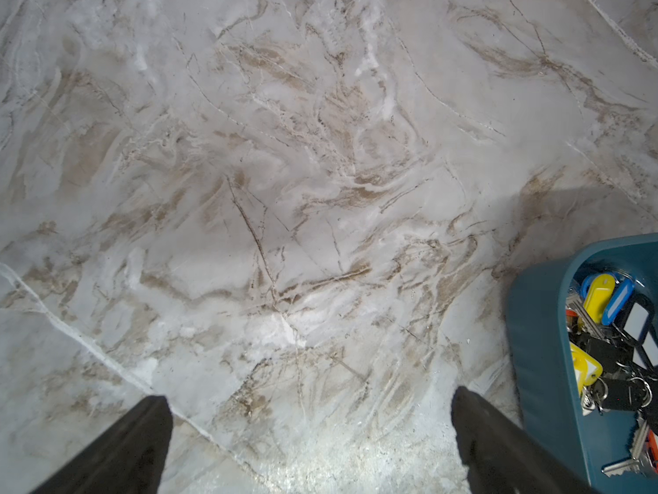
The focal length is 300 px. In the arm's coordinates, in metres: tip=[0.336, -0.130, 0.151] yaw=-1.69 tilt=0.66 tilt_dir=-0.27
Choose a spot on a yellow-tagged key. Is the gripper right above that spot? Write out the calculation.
Yellow-tagged key: pixel (602, 288)
Spot straight below the gripper: (290, 343)
Error right in the image ≈ 0.255 m
Error up in the image ≈ 0.041 m
Image right, in the arm's axes = (cos(yaw), sin(yaw)) = (cos(-1.69), sin(-1.69)) = (-0.119, -0.993)
Image up, in the arm's axes = (-sin(yaw), cos(yaw)) = (0.993, -0.119)
Move = error right × image right + error up × image up = 0.255 × (-0.119, -0.993) + 0.041 × (0.993, -0.119) = (0.010, -0.258) m
New position = tip + move = (0.336, -0.130) + (0.010, -0.258) = (0.346, -0.388) m
Distance to move = √(0.010² + (-0.258)²) = 0.258 m
Lined up (within 0.02 m)? 0.258 ≥ 0.02, so no
